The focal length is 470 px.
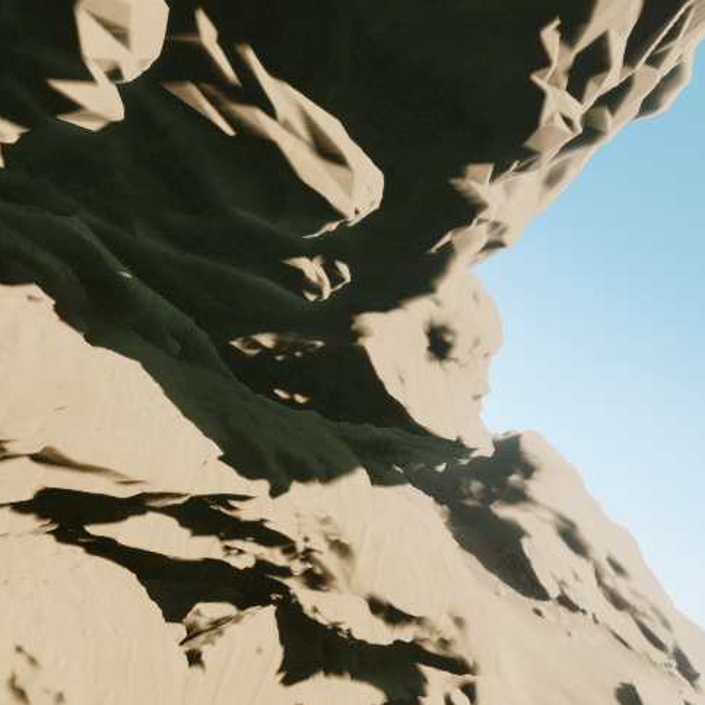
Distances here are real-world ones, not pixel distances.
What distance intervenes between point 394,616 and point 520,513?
54.3m

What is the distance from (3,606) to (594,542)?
73.7 metres

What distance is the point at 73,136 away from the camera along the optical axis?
13.2 m

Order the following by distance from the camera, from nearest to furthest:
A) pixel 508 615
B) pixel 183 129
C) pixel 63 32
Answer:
pixel 63 32
pixel 183 129
pixel 508 615

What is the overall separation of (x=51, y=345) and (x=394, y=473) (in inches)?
1563

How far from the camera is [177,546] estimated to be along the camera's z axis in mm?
15384

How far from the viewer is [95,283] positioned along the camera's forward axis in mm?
20244

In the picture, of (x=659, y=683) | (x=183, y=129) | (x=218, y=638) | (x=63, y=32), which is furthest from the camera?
(x=659, y=683)

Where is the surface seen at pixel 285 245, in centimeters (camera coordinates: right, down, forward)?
(-243, -381, 1759)

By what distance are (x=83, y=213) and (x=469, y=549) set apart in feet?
196

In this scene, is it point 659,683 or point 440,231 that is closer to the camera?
point 440,231

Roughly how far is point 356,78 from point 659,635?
258 ft

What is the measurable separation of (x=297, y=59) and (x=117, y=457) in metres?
12.5

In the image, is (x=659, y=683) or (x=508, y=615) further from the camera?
(x=659, y=683)

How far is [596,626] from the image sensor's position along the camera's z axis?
190 ft

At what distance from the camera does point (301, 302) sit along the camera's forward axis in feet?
76.2

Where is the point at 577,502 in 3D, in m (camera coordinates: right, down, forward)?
(37.07, 24.95, 74.18)

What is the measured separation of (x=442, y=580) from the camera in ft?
80.8

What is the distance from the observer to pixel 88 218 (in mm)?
19151

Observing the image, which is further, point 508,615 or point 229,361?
point 508,615

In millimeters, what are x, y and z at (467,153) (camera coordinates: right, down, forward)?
(4283, -7205, 17848)

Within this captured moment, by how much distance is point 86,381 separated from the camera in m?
13.3

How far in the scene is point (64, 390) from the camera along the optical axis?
1257 centimetres
